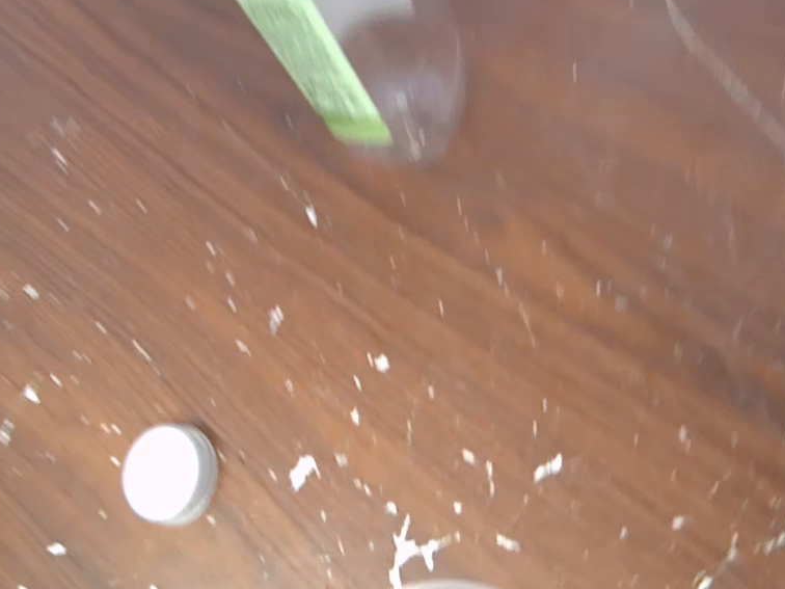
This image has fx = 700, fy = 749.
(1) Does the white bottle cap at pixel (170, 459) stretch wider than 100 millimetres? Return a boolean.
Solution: false
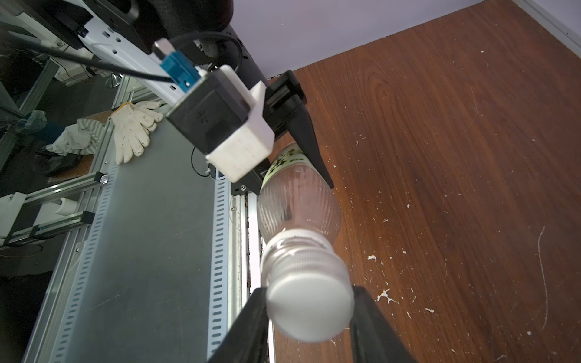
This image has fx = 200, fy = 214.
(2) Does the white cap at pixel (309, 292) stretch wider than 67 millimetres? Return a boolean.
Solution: false
